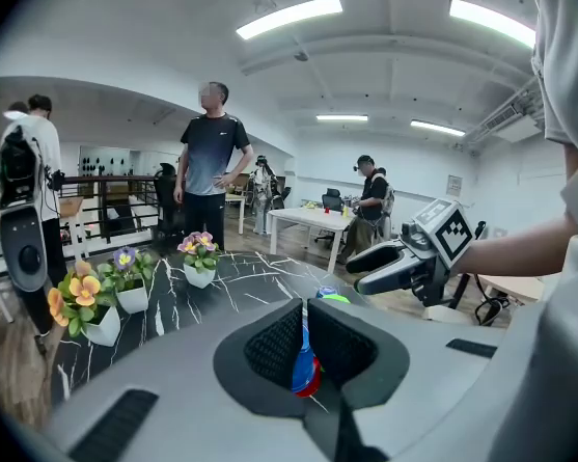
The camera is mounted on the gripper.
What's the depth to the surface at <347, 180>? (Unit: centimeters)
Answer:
Somewhere near 426.0 centimeters.
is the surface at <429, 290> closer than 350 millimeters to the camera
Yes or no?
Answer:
yes
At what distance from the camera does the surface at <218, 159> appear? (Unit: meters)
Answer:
Depth: 1.129 meters.
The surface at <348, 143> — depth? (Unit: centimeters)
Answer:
Maybe 407.8 centimeters.
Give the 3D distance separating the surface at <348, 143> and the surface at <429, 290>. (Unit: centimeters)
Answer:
My estimate is 498.5 centimeters.
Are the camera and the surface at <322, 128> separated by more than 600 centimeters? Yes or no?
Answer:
no
